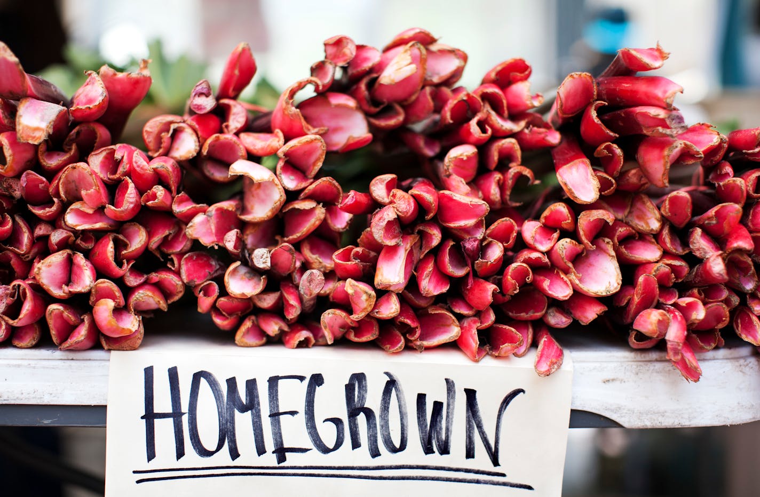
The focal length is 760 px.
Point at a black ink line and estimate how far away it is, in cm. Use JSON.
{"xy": [344, 474], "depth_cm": 46.8}
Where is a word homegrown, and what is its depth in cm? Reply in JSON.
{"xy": [302, 414], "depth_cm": 46.8}
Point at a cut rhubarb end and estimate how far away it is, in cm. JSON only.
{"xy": [575, 171], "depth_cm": 45.6}
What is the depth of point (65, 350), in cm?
46.9
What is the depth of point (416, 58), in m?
0.474
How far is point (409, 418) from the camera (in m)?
0.472
